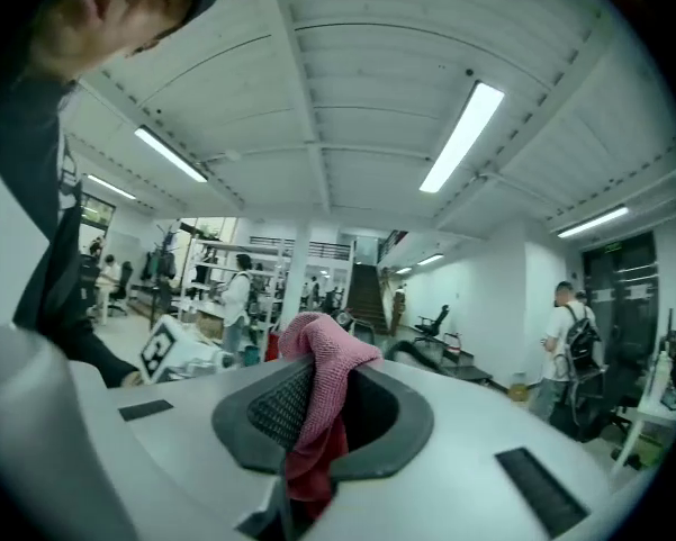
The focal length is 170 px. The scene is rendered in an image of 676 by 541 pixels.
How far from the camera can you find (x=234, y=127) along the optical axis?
1.443 m

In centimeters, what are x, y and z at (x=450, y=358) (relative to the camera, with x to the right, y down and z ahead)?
(193.5, 149.0, 248.0)

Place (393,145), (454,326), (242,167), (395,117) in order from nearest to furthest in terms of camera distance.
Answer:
(395,117)
(393,145)
(242,167)
(454,326)

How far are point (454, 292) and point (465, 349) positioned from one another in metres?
1.419

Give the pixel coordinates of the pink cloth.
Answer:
[322,361]

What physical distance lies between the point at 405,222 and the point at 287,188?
2.298 m

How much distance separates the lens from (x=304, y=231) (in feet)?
10.529

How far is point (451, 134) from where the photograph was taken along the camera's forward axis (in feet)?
3.228

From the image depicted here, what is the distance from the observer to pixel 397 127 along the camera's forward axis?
1410mm

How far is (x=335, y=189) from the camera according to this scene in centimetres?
270.2

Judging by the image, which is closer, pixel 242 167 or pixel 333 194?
pixel 242 167

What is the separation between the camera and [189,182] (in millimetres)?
2418

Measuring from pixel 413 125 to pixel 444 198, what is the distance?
149.5 cm

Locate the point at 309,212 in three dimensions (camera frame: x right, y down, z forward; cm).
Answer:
(-55.0, -116.2, 325.6)

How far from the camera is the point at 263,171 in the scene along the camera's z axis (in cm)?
229.3

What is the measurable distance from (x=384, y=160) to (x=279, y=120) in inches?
52.00

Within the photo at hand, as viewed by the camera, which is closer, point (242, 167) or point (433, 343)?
point (242, 167)

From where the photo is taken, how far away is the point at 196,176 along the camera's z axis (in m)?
1.675
